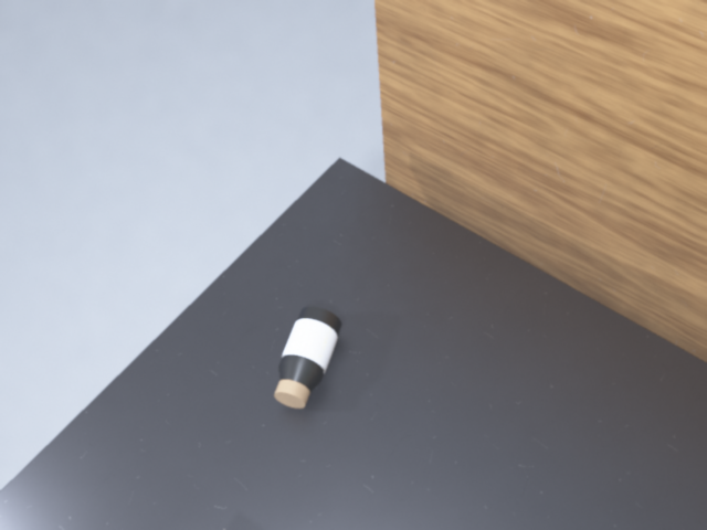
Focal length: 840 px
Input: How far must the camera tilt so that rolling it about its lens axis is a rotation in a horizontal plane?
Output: around 35°
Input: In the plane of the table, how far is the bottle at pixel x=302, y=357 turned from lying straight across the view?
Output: around 72°
